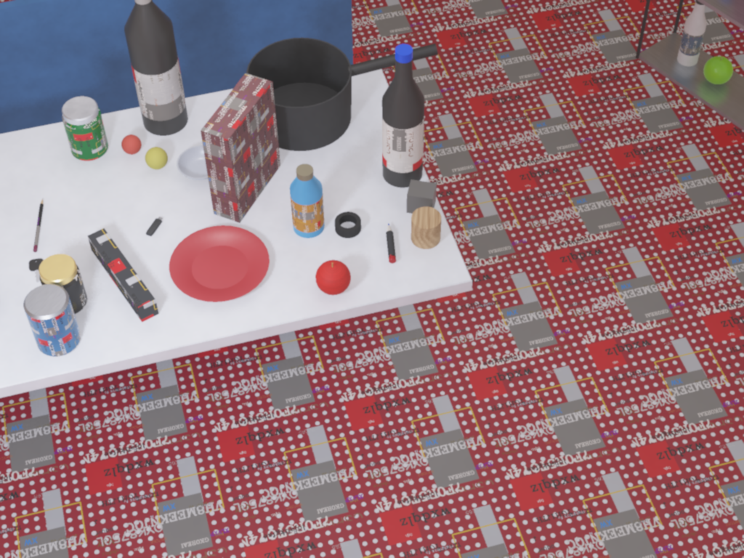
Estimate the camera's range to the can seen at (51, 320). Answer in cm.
Approx. 206 cm.
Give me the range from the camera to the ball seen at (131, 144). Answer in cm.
Approx. 241 cm.
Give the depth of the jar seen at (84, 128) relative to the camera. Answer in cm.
Approx. 236 cm.
